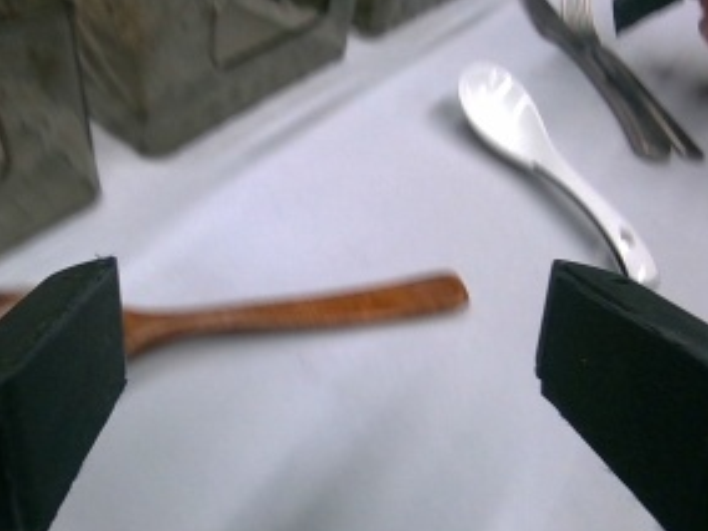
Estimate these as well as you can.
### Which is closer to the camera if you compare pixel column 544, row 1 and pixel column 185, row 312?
pixel column 185, row 312

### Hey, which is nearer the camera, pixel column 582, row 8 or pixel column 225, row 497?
pixel column 225, row 497

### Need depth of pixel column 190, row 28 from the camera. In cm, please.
around 19.6 centimetres

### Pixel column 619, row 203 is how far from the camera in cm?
around 26.8 centimetres

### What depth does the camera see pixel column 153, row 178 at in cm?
around 21.6 centimetres

